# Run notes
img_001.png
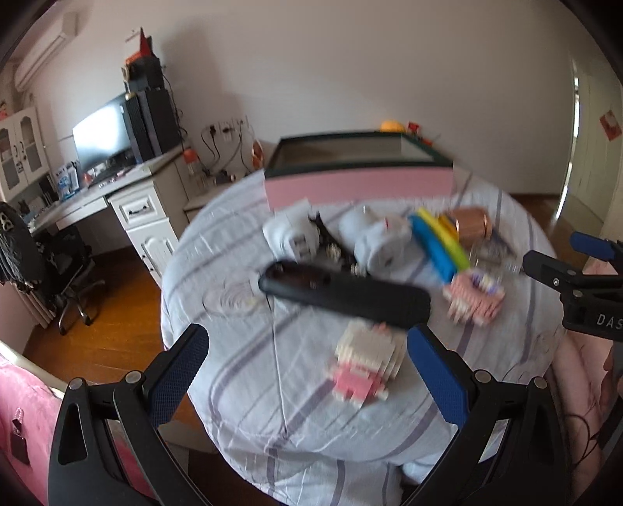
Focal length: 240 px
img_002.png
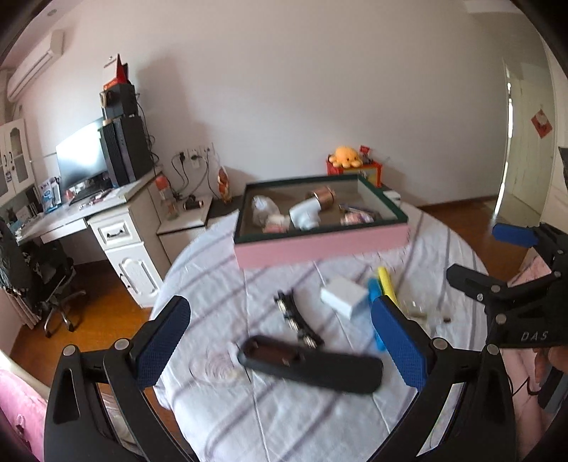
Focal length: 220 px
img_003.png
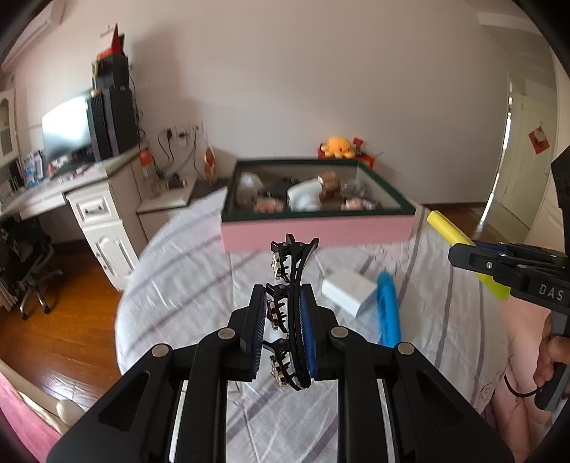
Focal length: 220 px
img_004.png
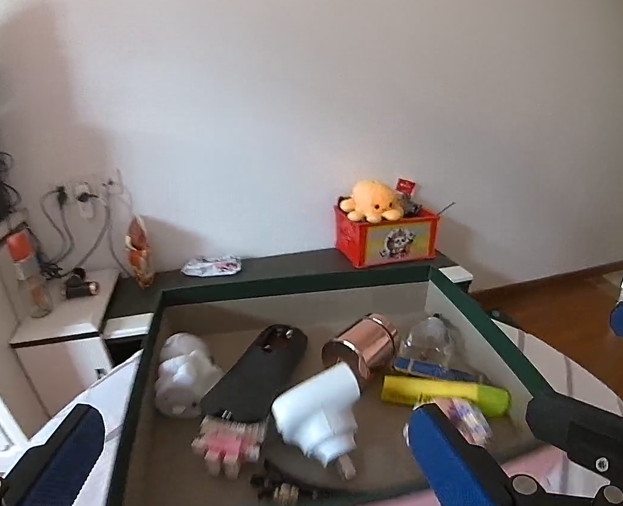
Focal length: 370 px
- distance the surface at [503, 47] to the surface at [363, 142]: 89.3 centimetres
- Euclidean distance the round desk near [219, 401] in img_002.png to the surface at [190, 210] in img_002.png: 122.2 centimetres
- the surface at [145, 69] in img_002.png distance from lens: 89.6 centimetres
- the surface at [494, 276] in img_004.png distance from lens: 176.1 centimetres
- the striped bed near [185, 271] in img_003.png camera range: 25.5 centimetres
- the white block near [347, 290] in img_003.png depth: 21.3 centimetres
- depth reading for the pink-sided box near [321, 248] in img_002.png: 32.5 centimetres
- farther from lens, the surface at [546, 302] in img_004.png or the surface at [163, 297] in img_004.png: The surface at [546, 302] in img_004.png
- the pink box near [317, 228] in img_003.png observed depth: 28.1 centimetres
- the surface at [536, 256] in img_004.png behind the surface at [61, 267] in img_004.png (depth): 72.9 centimetres
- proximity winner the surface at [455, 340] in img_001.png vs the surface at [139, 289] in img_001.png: The surface at [455, 340] in img_001.png
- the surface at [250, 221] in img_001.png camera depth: 31.7 centimetres
